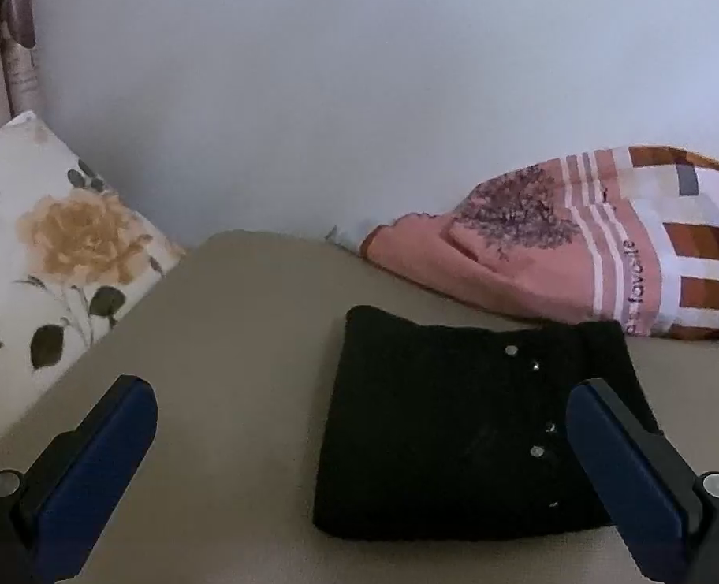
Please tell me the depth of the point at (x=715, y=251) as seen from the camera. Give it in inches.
Approximately 16.6 inches.
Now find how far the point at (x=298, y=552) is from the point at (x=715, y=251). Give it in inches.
Around 19.4 inches, point to point.
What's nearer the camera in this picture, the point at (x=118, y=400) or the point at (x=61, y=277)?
The point at (x=118, y=400) is closer.
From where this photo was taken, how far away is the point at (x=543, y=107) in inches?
About 22.1 inches.
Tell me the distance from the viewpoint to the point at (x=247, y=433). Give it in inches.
That's 15.5 inches.
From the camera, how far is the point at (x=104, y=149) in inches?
About 31.8 inches.
